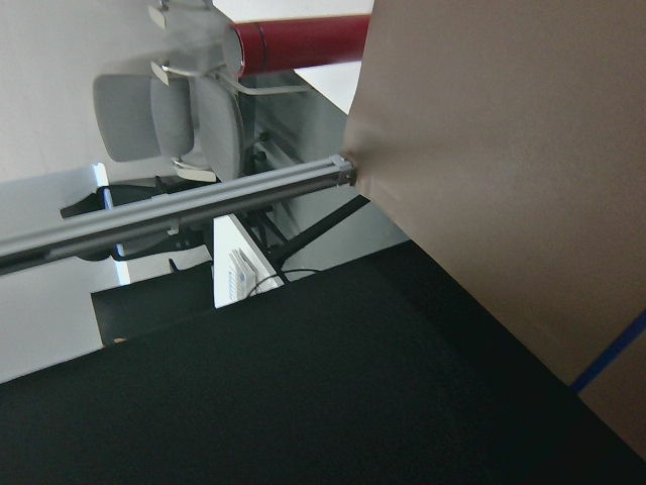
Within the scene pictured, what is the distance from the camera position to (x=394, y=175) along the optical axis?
1.830ft

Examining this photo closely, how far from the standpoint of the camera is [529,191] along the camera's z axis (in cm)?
41.5

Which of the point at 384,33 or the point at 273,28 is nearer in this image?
the point at 384,33

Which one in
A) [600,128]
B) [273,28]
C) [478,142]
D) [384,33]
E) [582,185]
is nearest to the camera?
[600,128]

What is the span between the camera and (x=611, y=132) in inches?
13.55

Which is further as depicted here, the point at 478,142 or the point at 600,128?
the point at 478,142

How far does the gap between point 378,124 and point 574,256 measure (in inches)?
10.49

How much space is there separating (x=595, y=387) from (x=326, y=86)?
0.554 m

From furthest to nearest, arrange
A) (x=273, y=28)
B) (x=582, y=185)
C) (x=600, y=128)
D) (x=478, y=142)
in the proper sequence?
(x=273, y=28) > (x=478, y=142) > (x=582, y=185) > (x=600, y=128)

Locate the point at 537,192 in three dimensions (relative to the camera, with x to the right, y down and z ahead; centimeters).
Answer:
(18.6, -4.6, 40.8)

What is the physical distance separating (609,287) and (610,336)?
4.4 centimetres

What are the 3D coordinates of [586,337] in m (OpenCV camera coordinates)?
(0.228, 0.080, 0.406)

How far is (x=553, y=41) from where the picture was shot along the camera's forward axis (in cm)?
36.0

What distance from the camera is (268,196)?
628 millimetres

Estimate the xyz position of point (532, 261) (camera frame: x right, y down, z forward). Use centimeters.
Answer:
(19.2, 1.5, 43.1)

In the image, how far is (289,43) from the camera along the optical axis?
1.811ft

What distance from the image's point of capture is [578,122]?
362mm

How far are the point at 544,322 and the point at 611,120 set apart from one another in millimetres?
189

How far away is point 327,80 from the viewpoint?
0.735m

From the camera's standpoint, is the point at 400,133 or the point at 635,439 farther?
the point at 400,133

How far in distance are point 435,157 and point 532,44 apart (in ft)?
0.478

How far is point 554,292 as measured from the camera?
1.380 ft

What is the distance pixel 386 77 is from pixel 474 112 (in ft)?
0.414
